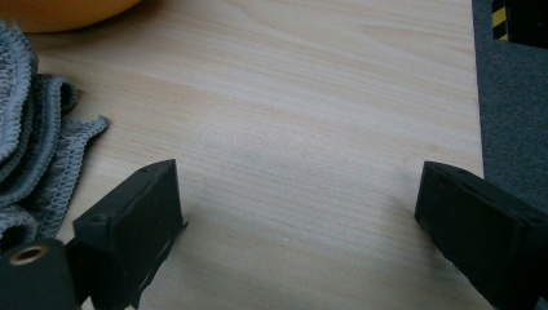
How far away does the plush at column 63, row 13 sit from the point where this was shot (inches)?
4.8in

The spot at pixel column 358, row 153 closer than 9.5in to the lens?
yes

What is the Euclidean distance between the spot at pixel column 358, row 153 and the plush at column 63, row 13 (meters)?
0.140m

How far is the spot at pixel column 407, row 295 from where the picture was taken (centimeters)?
8.8cm

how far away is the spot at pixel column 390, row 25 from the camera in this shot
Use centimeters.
15.0cm

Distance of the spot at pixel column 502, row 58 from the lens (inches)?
38.7in

